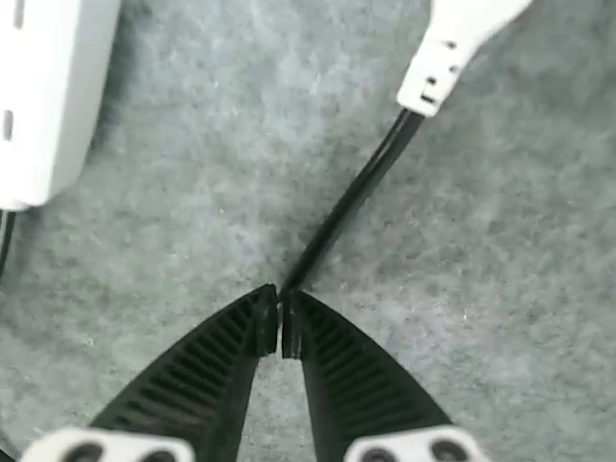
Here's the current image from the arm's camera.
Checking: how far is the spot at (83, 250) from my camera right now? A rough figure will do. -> about 12 cm
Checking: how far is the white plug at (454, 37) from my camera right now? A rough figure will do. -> about 9 cm
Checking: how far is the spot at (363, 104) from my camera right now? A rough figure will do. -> about 10 cm
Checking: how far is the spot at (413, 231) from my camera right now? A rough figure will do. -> about 12 cm
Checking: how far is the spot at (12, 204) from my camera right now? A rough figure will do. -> about 10 cm
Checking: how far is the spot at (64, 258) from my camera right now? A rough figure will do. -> about 13 cm
